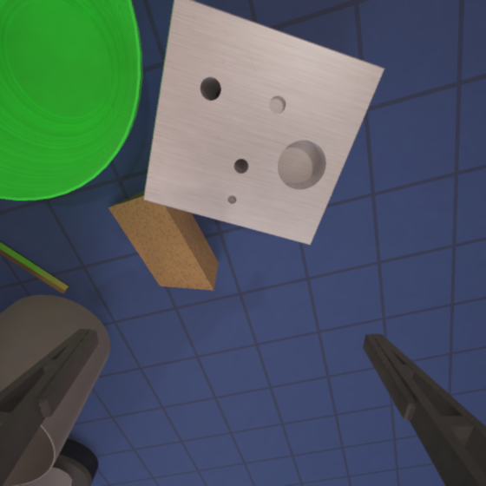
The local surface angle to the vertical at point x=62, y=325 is 2°.
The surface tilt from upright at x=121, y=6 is 30°.
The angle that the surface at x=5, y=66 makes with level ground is 47°.
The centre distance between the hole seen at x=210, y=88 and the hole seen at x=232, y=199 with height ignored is 5 cm.
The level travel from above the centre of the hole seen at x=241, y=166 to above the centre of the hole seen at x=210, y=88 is 3 cm.
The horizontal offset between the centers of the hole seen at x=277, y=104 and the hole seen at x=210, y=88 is 3 cm.
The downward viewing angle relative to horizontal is 66°.
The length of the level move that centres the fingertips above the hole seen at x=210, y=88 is 8 cm.
